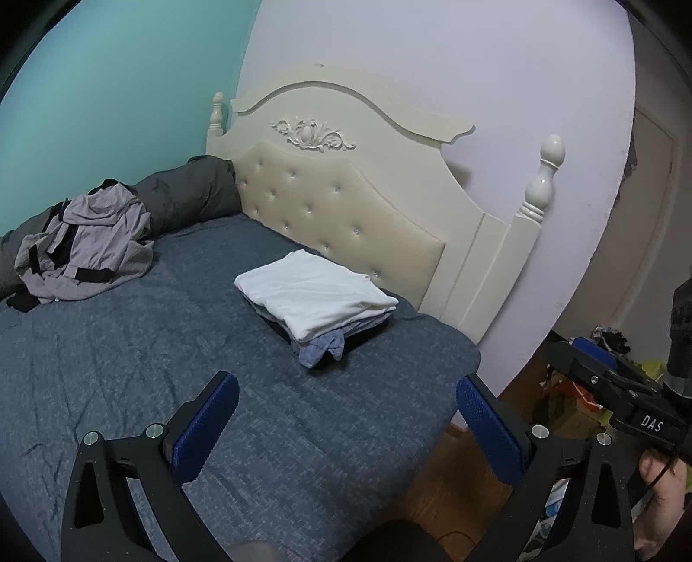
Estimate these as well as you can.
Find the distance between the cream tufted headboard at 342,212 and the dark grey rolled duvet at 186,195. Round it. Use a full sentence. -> The real-world distance between the cream tufted headboard at 342,212 and the dark grey rolled duvet at 186,195 is approximately 0.63 m.
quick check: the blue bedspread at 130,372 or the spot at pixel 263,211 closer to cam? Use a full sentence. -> Weighing the blue bedspread at 130,372 against the spot at pixel 263,211 for camera distance, the nearer is the blue bedspread at 130,372.
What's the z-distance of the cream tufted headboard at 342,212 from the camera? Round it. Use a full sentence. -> The cream tufted headboard at 342,212 is at a depth of 0.78 m.
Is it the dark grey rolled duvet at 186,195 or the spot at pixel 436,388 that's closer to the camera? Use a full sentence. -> Weighing the dark grey rolled duvet at 186,195 against the spot at pixel 436,388 for camera distance, the nearer is the spot at pixel 436,388.
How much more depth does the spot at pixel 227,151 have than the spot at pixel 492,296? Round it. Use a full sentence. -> The depth of the spot at pixel 227,151 exceeds that of the spot at pixel 492,296 by 0.44 m.
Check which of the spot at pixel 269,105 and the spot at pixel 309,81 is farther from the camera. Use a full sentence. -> Measured from the camera, the farther of the spot at pixel 269,105 and the spot at pixel 309,81 is the spot at pixel 269,105.
